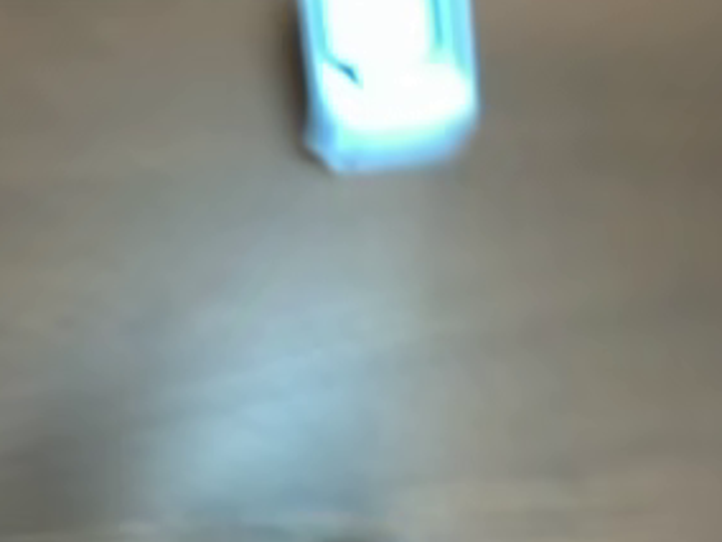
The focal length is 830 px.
**Question:** Of the two, the spot at (x=191, y=464) and the spot at (x=537, y=87), which is closest to the camera?
**Answer:** I'd say the spot at (x=191, y=464).

**Question:** Estimate the distance that separates the spot at (x=631, y=8) and the spot at (x=191, y=464).
**Answer:** Roughly 17.5 inches in a straight line.

**Question:** Which is at a greater distance from the camera, the spot at (x=591, y=497) or the spot at (x=680, y=90)?
**Answer:** I'd go with the spot at (x=680, y=90).

**Question:** What depth does the camera see the spot at (x=631, y=8) at?
**Answer:** That's 24.5 inches.

